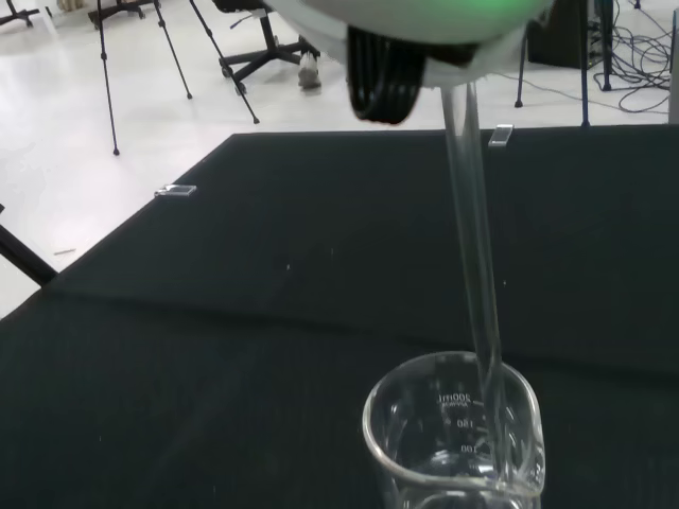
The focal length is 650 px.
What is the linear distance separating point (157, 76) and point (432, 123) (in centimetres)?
202.3

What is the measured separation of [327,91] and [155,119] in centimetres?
87.7

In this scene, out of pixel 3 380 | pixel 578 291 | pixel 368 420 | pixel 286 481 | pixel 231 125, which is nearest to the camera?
pixel 368 420

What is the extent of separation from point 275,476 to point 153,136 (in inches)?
114.03

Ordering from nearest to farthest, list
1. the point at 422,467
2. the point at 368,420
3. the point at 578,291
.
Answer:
the point at 368,420 → the point at 422,467 → the point at 578,291

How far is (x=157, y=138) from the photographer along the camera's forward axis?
3.011 metres

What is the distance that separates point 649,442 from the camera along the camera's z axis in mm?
336

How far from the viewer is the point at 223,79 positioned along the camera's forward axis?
3575 millimetres

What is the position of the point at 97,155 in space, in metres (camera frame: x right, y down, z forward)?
(-1.120, -0.459, 2.979)

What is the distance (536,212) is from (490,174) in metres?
0.084

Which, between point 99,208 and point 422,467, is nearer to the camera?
point 422,467

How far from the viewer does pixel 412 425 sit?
0.932ft

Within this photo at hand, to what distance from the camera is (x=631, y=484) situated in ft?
1.046

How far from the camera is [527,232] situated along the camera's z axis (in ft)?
1.690

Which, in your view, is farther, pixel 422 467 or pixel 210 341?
pixel 210 341

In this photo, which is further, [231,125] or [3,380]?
[231,125]

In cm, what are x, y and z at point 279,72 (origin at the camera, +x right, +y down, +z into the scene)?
(-33.9, -98.5, 349.0)

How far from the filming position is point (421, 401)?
0.931 feet

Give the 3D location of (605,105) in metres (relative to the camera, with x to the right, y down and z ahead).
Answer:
(0.988, -0.567, 2.462)

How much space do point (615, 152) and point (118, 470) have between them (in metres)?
0.490

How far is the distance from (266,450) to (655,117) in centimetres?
231.7

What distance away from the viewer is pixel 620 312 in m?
0.421

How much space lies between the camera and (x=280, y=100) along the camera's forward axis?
123.02 inches
